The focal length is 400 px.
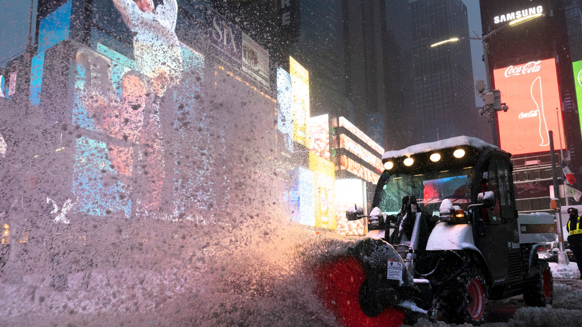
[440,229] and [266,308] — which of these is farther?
[440,229]

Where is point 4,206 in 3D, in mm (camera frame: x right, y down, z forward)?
(-4371, 663, 6168)

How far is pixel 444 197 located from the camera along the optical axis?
512 cm

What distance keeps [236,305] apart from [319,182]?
132 ft

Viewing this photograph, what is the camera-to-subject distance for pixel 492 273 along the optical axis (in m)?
4.85

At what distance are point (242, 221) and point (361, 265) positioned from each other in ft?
6.77

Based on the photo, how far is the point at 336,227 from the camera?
4574 cm

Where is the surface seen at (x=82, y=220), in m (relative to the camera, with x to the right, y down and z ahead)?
(-2.50, 0.68, 4.84)

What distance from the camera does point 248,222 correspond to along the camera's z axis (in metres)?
5.15

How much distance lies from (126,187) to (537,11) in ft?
197

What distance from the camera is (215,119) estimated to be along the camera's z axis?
546 cm

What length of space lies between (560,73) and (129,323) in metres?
65.6

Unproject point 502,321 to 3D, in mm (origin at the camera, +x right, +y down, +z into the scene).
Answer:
(2643, 1975, 4983)

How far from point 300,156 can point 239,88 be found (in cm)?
3605

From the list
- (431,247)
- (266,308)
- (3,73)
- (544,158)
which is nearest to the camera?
(266,308)

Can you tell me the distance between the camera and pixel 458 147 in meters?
5.00

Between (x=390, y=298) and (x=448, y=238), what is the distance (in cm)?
129

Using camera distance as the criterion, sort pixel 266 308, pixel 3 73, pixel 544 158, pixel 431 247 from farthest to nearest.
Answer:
pixel 544 158, pixel 3 73, pixel 431 247, pixel 266 308

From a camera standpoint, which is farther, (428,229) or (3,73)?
(3,73)

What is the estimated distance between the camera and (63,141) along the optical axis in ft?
16.6

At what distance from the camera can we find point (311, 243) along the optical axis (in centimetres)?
391

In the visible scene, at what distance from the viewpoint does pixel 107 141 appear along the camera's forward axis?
5.01 metres

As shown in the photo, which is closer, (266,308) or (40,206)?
(266,308)
